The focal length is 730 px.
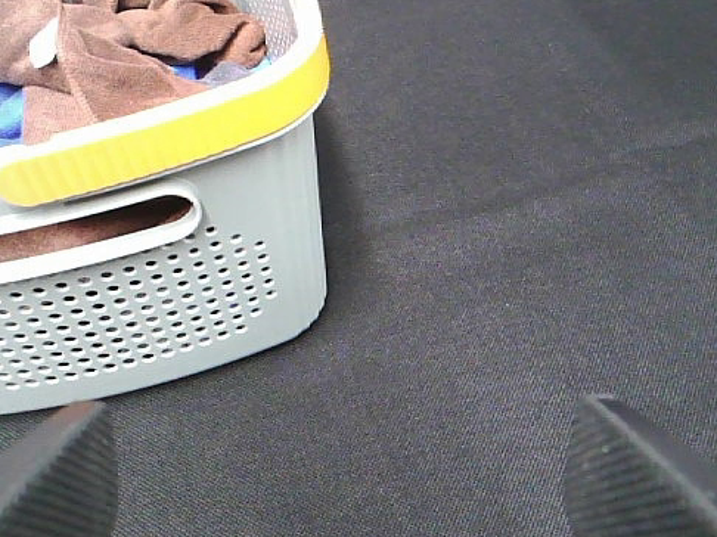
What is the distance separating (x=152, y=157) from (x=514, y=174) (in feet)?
1.002

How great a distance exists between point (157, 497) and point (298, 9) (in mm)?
252

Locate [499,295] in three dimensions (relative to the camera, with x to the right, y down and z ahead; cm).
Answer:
(8.6, 1.7, 45.0)

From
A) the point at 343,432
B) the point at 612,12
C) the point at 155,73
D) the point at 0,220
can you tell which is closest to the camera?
the point at 0,220

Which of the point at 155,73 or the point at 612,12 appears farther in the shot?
the point at 612,12

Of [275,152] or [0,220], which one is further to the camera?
[275,152]

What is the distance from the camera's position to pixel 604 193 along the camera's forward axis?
501 millimetres

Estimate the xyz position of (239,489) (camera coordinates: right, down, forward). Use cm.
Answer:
(-6.2, 11.4, 37.8)

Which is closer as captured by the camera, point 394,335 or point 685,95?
point 394,335

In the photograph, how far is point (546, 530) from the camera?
358 mm

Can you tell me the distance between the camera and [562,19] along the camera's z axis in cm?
64.0

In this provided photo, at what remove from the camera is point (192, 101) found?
0.908 ft

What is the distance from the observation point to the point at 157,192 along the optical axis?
29.6 cm

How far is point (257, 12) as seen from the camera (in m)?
0.548

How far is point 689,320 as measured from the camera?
0.431 m

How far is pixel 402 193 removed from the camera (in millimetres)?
513

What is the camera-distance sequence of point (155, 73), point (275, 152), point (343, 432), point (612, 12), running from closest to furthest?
point (275, 152)
point (343, 432)
point (155, 73)
point (612, 12)

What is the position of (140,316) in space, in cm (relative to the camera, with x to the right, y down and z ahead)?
(-10.9, 2.4, 36.4)

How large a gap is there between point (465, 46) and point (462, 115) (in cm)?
9.3

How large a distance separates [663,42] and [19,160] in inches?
20.81

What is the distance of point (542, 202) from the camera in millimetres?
499

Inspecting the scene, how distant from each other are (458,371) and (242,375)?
124mm

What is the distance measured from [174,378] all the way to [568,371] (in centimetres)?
22.3
